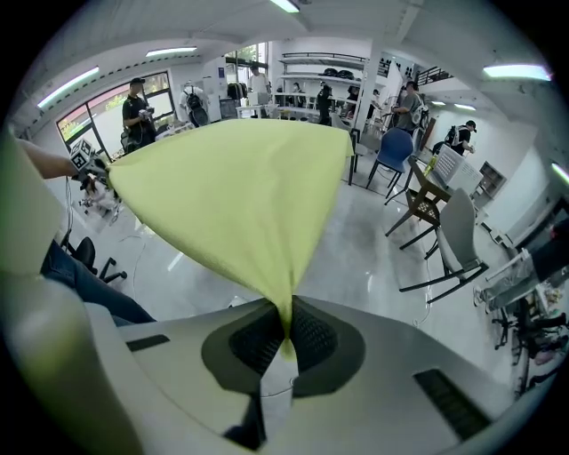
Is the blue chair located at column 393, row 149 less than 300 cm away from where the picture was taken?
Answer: Yes.
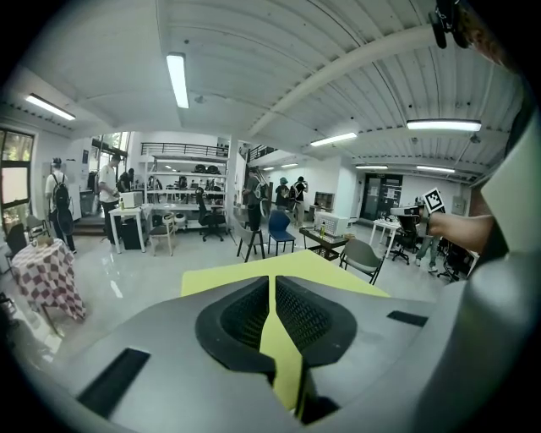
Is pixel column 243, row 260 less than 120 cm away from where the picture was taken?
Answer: No.
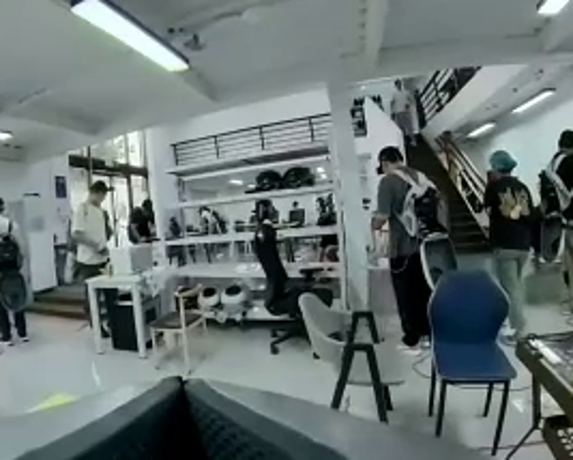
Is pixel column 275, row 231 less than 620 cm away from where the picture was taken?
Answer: Yes.
